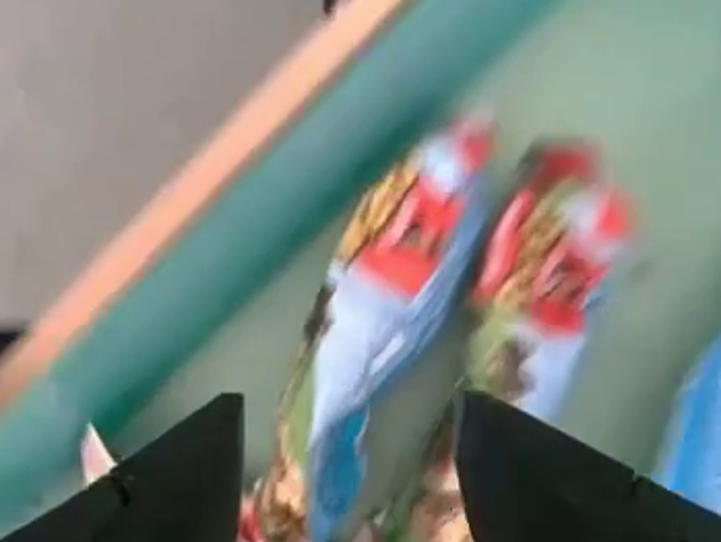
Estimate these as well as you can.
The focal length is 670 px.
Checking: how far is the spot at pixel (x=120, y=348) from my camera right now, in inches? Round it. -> Approx. 7 in
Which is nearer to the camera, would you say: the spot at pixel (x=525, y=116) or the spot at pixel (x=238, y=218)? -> The spot at pixel (x=238, y=218)
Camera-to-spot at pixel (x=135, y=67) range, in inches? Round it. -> Approx. 40 in
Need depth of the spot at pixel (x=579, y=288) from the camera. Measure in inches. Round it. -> Approx. 7 in
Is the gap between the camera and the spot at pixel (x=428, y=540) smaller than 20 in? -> Yes
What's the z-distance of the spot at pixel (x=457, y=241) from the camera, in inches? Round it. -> Approx. 7 in
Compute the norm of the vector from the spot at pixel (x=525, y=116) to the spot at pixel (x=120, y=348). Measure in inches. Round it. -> Approx. 5 in
